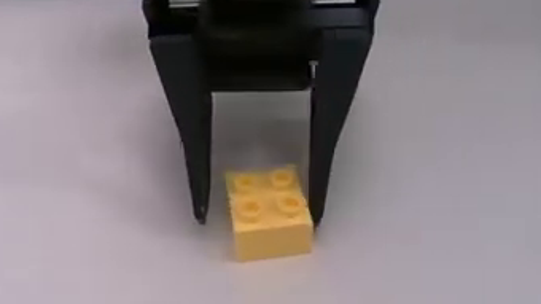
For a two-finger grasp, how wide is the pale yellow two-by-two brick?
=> About 0.032 m across.
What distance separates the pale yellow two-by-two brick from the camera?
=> Around 0.255 m.
